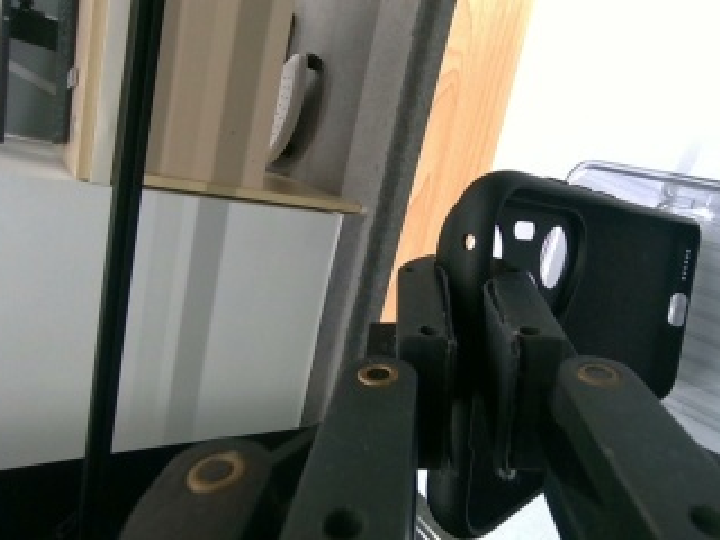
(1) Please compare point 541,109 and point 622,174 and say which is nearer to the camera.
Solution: point 622,174
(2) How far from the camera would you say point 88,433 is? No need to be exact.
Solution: roughly 39 inches
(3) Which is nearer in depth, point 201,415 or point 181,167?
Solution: point 181,167
